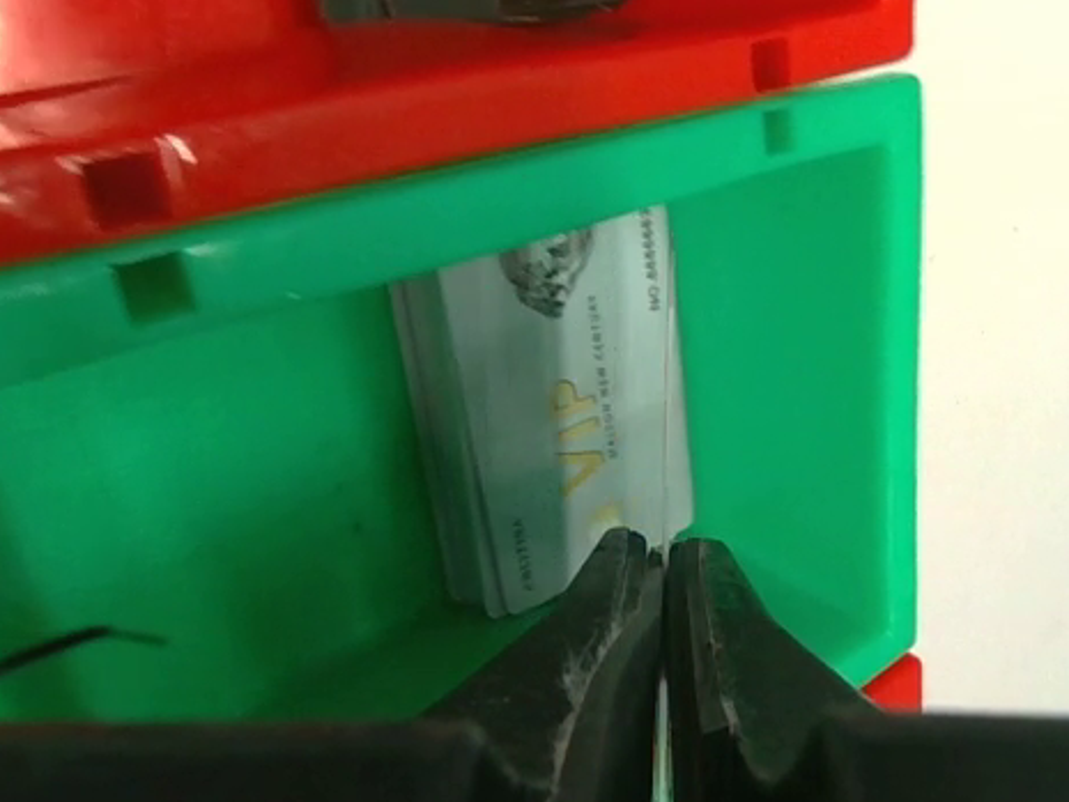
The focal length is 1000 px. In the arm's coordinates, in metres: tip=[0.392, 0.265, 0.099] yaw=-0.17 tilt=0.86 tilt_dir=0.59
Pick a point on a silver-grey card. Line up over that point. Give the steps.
Silver-grey card: at (552, 433)
Spot straight below the gripper: (440, 430)
Error right in the image ≈ 0.024 m
Error up in the image ≈ -0.004 m
Image right, in the arm's axes = (cos(yaw), sin(yaw)) = (cos(-0.17), sin(-0.17)) = (0.986, -0.169)
Image up, in the arm's axes = (-sin(yaw), cos(yaw)) = (0.169, 0.986)
Move = error right · image right + error up · image up = 0.024 · (0.986, -0.169) + (-0.004) · (0.169, 0.986) = (0.023, -0.008) m
New position = tip + move = (0.392, 0.265) + (0.023, -0.008) = (0.415, 0.257) m
Length of the move = √(0.023² + (-0.008)²) = 0.024 m
Lined up before moving (within 0.02 m)? 0.024 ≥ 0.02, so no
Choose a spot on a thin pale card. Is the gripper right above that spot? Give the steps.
Thin pale card: at (665, 343)
Spot straight below the gripper: (440, 430)
Error right in the image ≈ 0.053 m
Error up in the image ≈ 0.012 m
Image right, in the arm's axes = (cos(yaw), sin(yaw)) = (cos(-0.17), sin(-0.17)) = (0.986, -0.169)
Image up, in the arm's axes = (-sin(yaw), cos(yaw)) = (0.169, 0.986)
Move = error right · image right + error up · image up = 0.053 · (0.986, -0.169) + 0.012 · (0.169, 0.986) = (0.054, 0.003) m
New position = tip + move = (0.392, 0.265) + (0.054, 0.003) = (0.446, 0.268) m
Length of the move = √(0.054² + 0.003²) = 0.054 m
Lined up (within 0.02 m)? 0.054 ≥ 0.02, so no
